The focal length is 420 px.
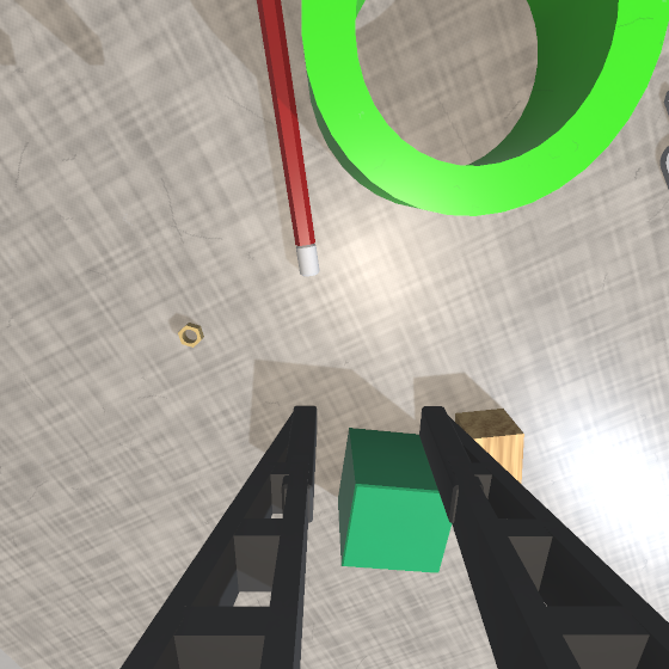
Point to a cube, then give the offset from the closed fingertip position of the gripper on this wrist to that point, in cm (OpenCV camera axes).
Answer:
(390,504), offset (1.5, 5.2, 7.9)

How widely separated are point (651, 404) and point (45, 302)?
30.2cm

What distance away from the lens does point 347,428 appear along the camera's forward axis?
0.721ft

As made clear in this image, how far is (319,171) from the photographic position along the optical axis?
17.9 cm

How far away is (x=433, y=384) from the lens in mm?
213

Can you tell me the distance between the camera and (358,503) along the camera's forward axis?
180 millimetres

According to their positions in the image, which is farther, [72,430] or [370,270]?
[72,430]

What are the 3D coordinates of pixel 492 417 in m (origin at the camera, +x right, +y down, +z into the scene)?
(0.079, 0.041, 0.211)

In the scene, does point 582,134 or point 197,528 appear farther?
point 197,528

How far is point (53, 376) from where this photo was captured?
0.206m

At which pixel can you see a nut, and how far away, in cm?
[189,341], 19.9 cm

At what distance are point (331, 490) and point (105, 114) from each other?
0.674 ft

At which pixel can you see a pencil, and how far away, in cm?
(288,133), 16.6 cm

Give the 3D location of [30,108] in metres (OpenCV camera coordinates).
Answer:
(-0.120, -0.090, 0.168)

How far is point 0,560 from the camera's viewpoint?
242 millimetres

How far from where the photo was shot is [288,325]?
0.200 meters

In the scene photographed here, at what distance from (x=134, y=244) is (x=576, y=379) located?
221 millimetres

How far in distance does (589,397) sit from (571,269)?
0.229ft

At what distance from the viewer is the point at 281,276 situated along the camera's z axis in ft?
0.632

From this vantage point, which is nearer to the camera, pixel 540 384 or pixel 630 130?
pixel 630 130
